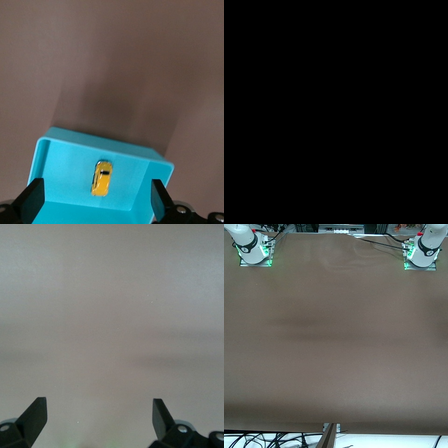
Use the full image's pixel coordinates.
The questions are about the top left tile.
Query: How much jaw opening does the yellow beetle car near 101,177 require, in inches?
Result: around 1.8in
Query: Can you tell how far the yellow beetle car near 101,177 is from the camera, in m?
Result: around 0.472m
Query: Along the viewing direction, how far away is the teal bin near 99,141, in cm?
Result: around 43.2cm
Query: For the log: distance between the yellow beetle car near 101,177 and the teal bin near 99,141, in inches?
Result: around 4.3in
